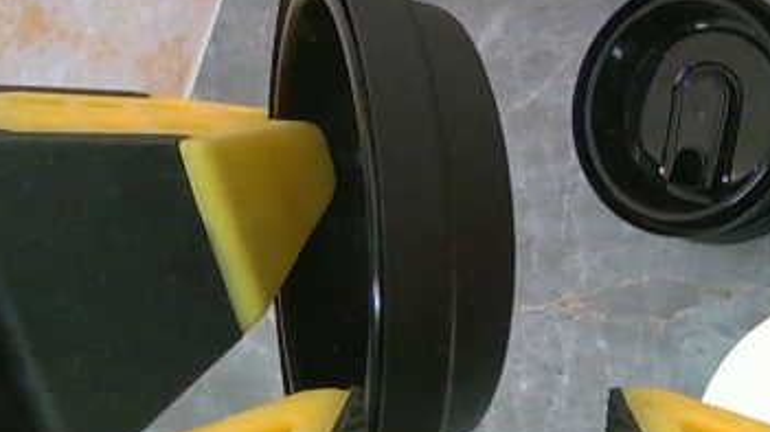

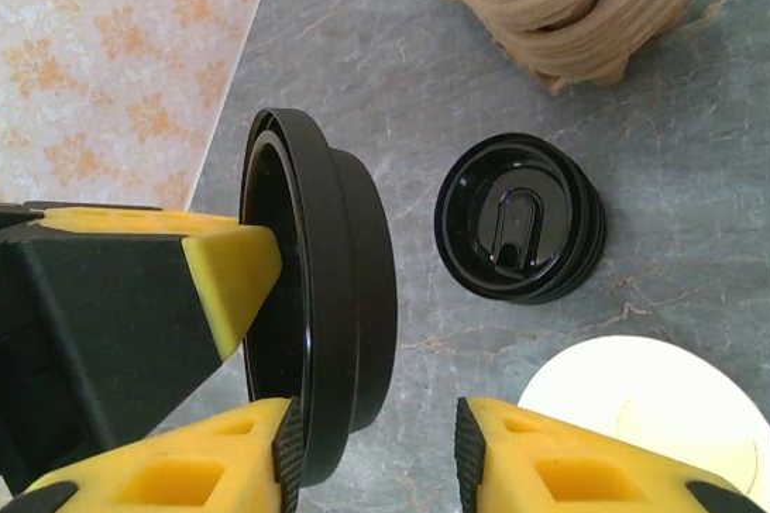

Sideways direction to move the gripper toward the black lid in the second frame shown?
Right
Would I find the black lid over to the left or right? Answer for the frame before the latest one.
Right
